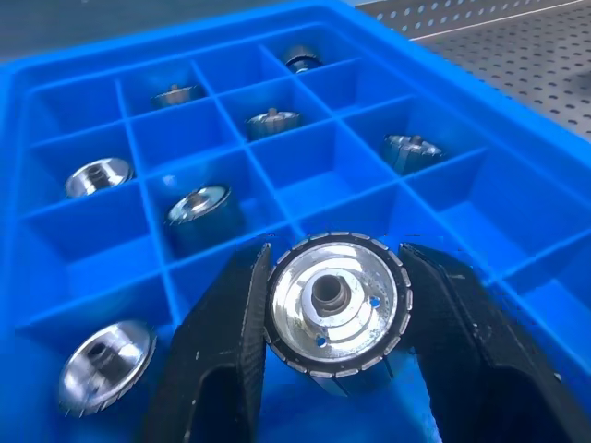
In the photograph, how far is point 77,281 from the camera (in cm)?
17.1

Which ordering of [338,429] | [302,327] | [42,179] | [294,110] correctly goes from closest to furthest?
[302,327], [338,429], [42,179], [294,110]

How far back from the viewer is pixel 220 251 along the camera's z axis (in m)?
0.142

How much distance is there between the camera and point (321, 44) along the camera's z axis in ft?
0.889

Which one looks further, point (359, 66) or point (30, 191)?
point (359, 66)

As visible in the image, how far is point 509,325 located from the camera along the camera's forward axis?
0.066 m

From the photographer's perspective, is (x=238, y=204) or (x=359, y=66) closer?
(x=238, y=204)

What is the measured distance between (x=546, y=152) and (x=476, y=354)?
0.394 feet

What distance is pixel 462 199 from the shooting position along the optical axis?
0.619 feet

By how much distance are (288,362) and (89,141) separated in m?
0.184

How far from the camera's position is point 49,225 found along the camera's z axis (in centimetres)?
16.3

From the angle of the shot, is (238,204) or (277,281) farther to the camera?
(238,204)

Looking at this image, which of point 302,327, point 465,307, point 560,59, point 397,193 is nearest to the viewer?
point 465,307

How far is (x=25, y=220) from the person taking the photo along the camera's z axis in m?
0.154

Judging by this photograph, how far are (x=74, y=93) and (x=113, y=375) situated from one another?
196mm

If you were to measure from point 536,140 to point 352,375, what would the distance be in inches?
5.06

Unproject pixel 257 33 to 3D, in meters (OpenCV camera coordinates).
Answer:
(-0.027, -0.140, 0.261)

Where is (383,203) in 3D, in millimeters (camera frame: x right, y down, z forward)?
(40, -10, 163)

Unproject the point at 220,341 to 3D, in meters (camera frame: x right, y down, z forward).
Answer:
(-0.014, 0.021, 0.066)

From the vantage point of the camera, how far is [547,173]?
14.7 centimetres

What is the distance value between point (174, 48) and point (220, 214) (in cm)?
14.7

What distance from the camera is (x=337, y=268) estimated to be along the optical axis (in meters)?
0.100

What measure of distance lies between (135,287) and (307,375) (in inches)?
3.19
